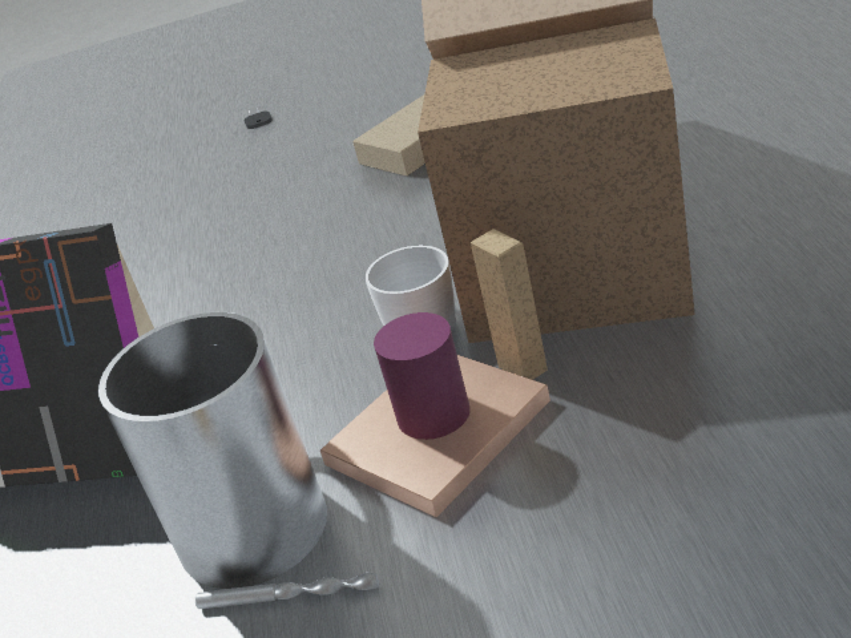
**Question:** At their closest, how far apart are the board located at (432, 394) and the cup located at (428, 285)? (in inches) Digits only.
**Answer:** 0.6

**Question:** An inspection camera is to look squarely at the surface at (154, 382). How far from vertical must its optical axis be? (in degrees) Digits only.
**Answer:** 90

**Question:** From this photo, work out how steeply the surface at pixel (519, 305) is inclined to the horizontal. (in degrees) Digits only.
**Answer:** 90

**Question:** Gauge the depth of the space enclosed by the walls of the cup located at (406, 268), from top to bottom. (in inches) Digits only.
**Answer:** 1.2

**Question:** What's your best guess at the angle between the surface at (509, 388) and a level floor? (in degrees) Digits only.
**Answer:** 0

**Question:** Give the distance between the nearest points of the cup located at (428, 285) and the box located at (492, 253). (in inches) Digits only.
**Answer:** 1.7

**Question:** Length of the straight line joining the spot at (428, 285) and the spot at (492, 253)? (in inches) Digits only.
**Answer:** 2.8

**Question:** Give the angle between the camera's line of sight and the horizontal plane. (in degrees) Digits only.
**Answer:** 34

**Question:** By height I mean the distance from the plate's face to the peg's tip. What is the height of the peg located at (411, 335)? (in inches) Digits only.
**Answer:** 1.9

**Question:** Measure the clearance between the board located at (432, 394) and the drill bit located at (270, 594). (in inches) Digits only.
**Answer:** 1.7

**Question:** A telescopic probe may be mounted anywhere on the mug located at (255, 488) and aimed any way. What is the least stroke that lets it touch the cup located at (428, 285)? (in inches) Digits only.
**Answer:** 3.1

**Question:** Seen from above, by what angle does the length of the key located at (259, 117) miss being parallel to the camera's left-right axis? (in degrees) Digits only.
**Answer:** 73

